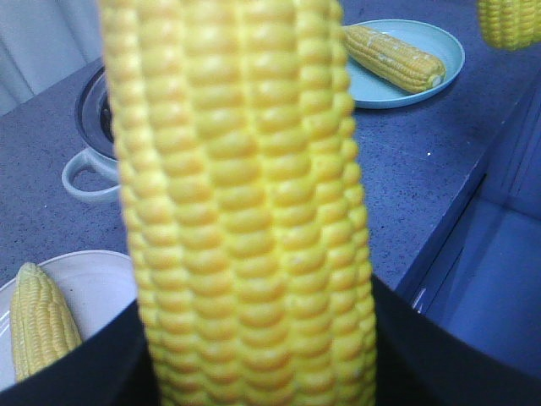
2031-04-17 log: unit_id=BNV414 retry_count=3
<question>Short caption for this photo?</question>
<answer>Corn cobs and plates, seen close up</answer>
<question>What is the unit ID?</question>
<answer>BNV414</answer>
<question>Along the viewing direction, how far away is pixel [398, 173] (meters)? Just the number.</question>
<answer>0.434</answer>
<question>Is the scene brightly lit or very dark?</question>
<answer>Brightly lit</answer>
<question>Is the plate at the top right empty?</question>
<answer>No, it has a corn cob on it.</answer>
